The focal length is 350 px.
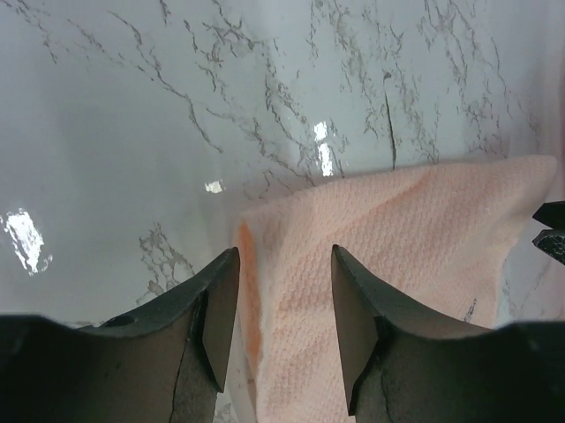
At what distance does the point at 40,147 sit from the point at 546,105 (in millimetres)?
373

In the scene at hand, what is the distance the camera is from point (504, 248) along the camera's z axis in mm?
291

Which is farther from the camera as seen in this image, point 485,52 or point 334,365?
point 485,52

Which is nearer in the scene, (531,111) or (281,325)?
(281,325)

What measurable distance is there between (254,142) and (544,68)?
0.895ft

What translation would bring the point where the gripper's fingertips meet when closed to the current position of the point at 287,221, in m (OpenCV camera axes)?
(0.002, -0.014, 0.021)

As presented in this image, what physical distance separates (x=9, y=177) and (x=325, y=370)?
0.194m

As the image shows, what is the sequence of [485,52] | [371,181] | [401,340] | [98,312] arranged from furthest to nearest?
[485,52], [371,181], [98,312], [401,340]

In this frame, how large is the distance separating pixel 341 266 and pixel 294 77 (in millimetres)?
105

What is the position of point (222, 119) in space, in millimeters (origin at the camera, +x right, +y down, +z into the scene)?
(-31, -45, 164)

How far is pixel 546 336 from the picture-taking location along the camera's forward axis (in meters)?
0.033

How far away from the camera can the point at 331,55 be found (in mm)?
186

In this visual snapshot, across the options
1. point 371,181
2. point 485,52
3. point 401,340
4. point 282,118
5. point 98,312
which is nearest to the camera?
point 401,340

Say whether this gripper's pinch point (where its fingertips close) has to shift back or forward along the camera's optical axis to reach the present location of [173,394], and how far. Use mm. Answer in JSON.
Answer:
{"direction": "back", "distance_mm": 82}

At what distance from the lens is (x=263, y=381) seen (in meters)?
0.188

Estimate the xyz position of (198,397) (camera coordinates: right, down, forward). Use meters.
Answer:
(-0.022, 0.045, 0.083)

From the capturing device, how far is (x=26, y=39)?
123mm

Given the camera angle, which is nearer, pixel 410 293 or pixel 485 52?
pixel 410 293

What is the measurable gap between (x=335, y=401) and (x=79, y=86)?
23.6 centimetres

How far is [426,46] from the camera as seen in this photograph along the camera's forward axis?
0.718 feet

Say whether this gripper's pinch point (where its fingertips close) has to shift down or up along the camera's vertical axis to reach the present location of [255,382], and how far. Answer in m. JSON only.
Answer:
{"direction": "down", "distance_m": 0.074}

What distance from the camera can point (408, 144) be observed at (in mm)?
228

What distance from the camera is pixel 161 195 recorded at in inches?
6.21

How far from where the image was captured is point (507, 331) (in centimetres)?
3.6

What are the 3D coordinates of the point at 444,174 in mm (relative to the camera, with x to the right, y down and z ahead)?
(106, -26, 233)

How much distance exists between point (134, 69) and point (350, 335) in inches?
5.21

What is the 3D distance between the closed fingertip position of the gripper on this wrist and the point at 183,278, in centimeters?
5.6
